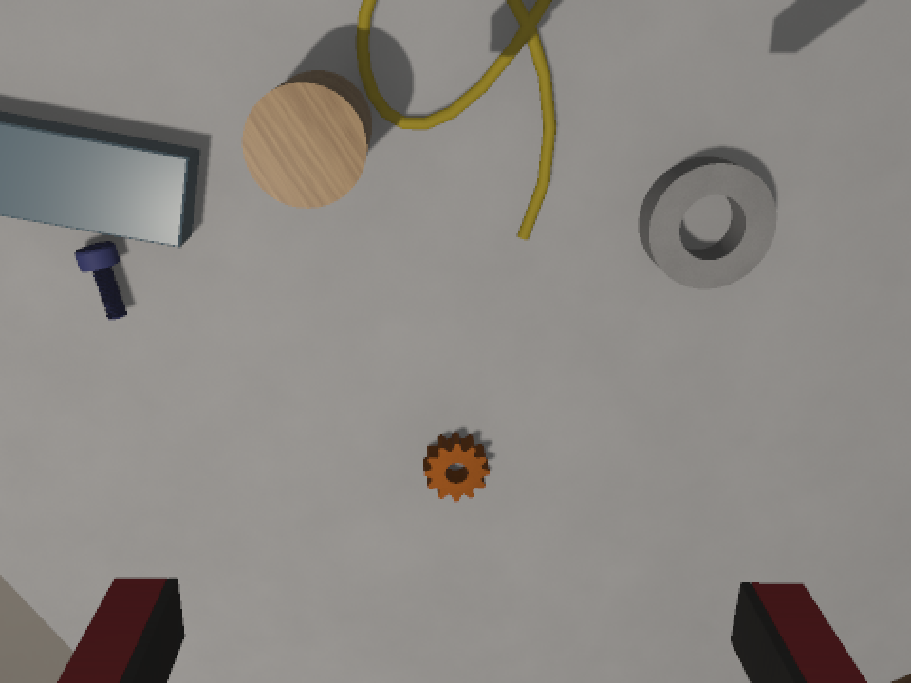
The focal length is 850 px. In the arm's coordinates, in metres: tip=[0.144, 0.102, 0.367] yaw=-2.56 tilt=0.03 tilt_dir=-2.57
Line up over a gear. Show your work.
Gear: pixel (456, 477)
Where the gripper would land: (421, 217)
Error right in the image ≈ 0.020 m
Error up in the image ≈ -0.142 m
Image right, in the arm's axes = (cos(yaw), sin(yaw)) = (cos(-2.56), sin(-2.56)) = (-0.836, -0.549)
Image up, in the arm's axes = (-sin(yaw), cos(yaw)) = (0.549, -0.836)
Move = error right · image right + error up · image up = 0.020 · (-0.836, -0.549) + (-0.142) · (0.549, -0.836) = (-0.095, 0.108) m
Target = tip + move = (0.144, 0.102) + (-0.095, 0.108) = (0.049, 0.210) m
Length of the move = √((-0.095)² + 0.108²) = 0.144 m
Lined up before moving (within 0.02 m)? 0.144 ≥ 0.02, so no
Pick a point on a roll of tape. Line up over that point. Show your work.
Roll of tape: pixel (739, 236)
Where the gripper would land: (421, 217)
Error right in the image ≈ 0.154 m
Error up in the image ≈ -0.004 m
Image right, in the arm's axes = (cos(yaw), sin(yaw)) = (cos(-2.56), sin(-2.56)) = (-0.836, -0.549)
Image up, in the arm's axes = (-sin(yaw), cos(yaw)) = (0.549, -0.836)
Move = error right · image right + error up · image up = 0.154 · (-0.836, -0.549) + (-0.004) · (0.549, -0.836) = (-0.131, -0.081) m
Target = tip + move = (0.144, 0.102) + (-0.131, -0.081) = (0.013, 0.021) m
Length of the move = √((-0.131)² + (-0.081)²) = 0.154 m
Lined up before moving (within 0.02 m)? 0.154 ≥ 0.02, so no
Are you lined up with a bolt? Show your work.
Bolt: pixel (103, 274)
Where the gripper would land: (421, 217)
Error right in the image ≈ -0.153 m
Error up in the image ≈ -0.025 m
Image right, in the arm's axes = (cos(yaw), sin(yaw)) = (cos(-2.56), sin(-2.56)) = (-0.836, -0.549)
Image up, in the arm's axes = (-sin(yaw), cos(yaw)) = (0.549, -0.836)
Move = error right · image right + error up · image up = -0.153 · (-0.836, -0.549) + (-0.025) · (0.549, -0.836) = (0.114, 0.105) m
Target = tip + move = (0.144, 0.102) + (0.114, 0.105) = (0.258, 0.207) m
Length of the move = √(0.114² + 0.105²) = 0.155 m
Lined up (within 0.02 m)? 0.155 ≥ 0.02, so no
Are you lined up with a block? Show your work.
Block: pixel (78, 177)
Where the gripper would land: (421, 217)
Error right in the image ≈ -0.154 m
Error up in the image ≈ 0.024 m
Image right, in the arm's axes = (cos(yaw), sin(yaw)) = (cos(-2.56), sin(-2.56)) = (-0.836, -0.549)
Image up, in the arm's axes = (-sin(yaw), cos(yaw)) = (0.549, -0.836)
Move = error right · image right + error up · image up = -0.154 · (-0.836, -0.549) + 0.024 · (0.549, -0.836) = (0.142, 0.064) m
Target = tip + move = (0.144, 0.102) + (0.142, 0.064) = (0.286, 0.166) m
Length of the move = √(0.142² + 0.064²) = 0.156 m
Lined up (within 0.02 m)? 0.156 ≥ 0.02, so no
